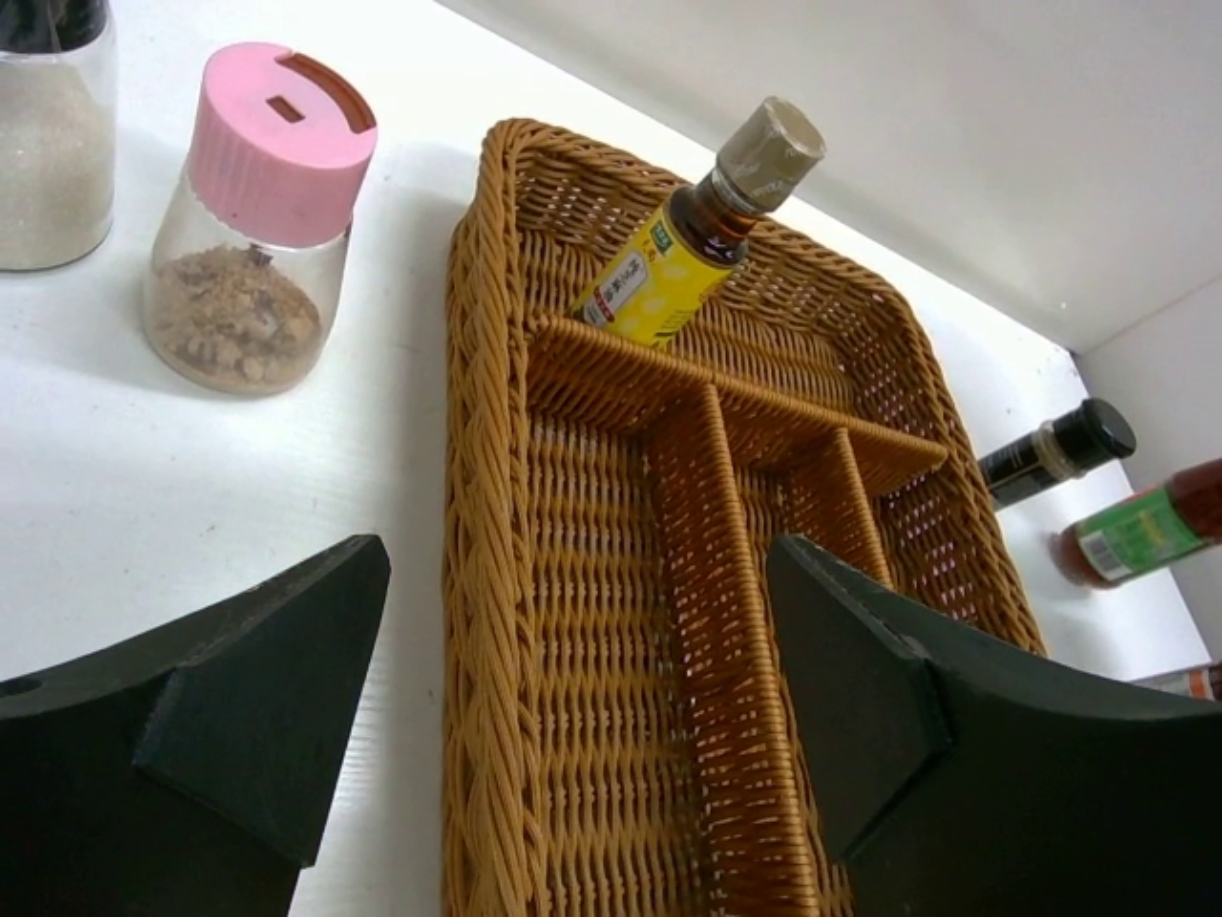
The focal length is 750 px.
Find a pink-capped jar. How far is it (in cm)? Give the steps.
Location: (243, 281)
Opposite edges: (219, 388), (297, 55)
Size in pixels = √((297 − 219)² + (388 − 55)²) = 342 px
True size ≈ 11.3 cm
Depth = focal length × true size ÷ size in pixels = 750 × 11.3 ÷ 342 = 24.8 cm
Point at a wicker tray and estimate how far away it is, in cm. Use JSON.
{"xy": [625, 774], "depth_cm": 27.3}
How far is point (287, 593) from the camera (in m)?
0.109
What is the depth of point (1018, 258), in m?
0.703
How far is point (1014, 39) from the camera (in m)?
0.519
